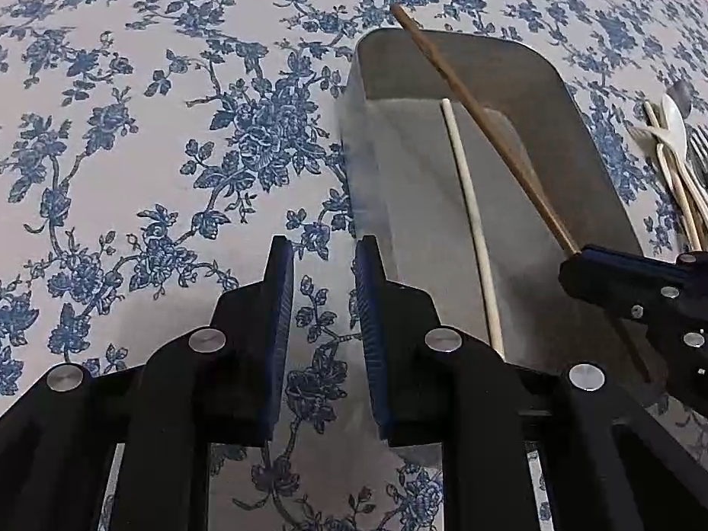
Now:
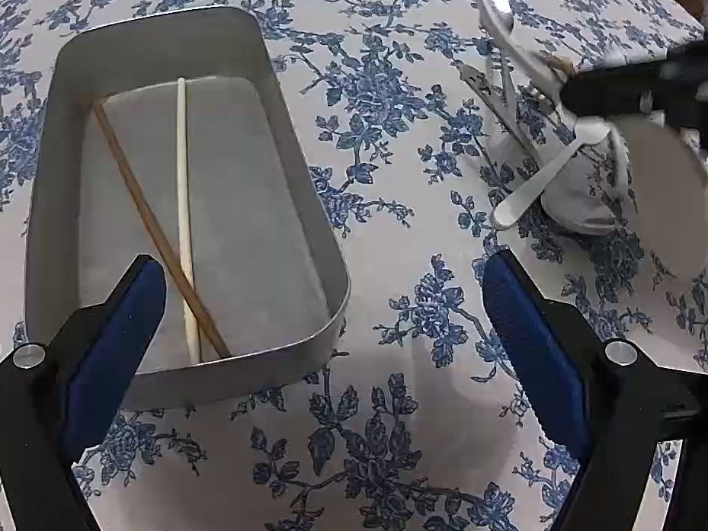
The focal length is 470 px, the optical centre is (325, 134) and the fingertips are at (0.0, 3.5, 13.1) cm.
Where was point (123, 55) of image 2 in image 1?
[433, 67]
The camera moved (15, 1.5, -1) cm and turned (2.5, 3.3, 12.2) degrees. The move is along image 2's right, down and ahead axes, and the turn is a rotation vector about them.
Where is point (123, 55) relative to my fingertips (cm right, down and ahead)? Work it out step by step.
In image 1: (433, 67)
Lens distortion: noticeable, but triangulation still works here
Corrected for the turn = (433, 67) rotated by (-2.5, -3.3, -12.2) degrees = (390, 70)
Disparity in x = 390 − 123 = 267 px
Pixels from centre = 390 − 325 = 65 px
Depth = (focal length × move right − pixels from centre × move ahead) / disparity = (470 × 15 − 65 × (-1)) / 267 = (7050 − (-65)) / 267 = 7115 / 267 = 26.6 cm
Right of the camera ≈ -12.5 cm
Down from the camera ≈ -4.9 cm
From the fingertips = (right, down, depth) − fingertips = (-12.5, -4.9, 26.6) − (0.0, 3.5, 13.1) = (-12.5, -8.4, 13.5) cm
Between the fingers? no
